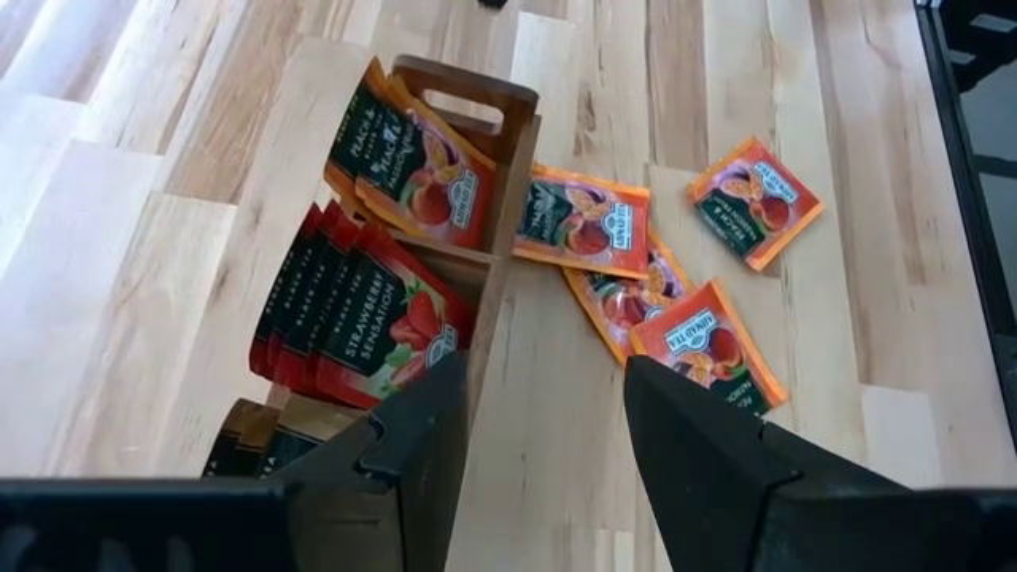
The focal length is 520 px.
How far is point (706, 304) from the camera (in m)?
0.278
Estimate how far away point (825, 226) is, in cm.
32.4
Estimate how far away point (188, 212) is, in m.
0.261
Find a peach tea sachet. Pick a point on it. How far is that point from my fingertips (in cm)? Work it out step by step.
Where the fingertips would meet: at (559, 380), depth ≈ 11.0 cm
Peach tea sachet: at (757, 205), depth ≈ 31.5 cm
Forward = object depth − fingertip depth = 31.5 − 11.0 = 20.5 cm
Right of the fingertips ≈ 14.0 cm
Down from the fingertips ≈ -7.1 cm
Straight-line distance = √(forward² + right² + down²) = √(20.5² + 14.0² + (-7.1)²) = 25.8 cm
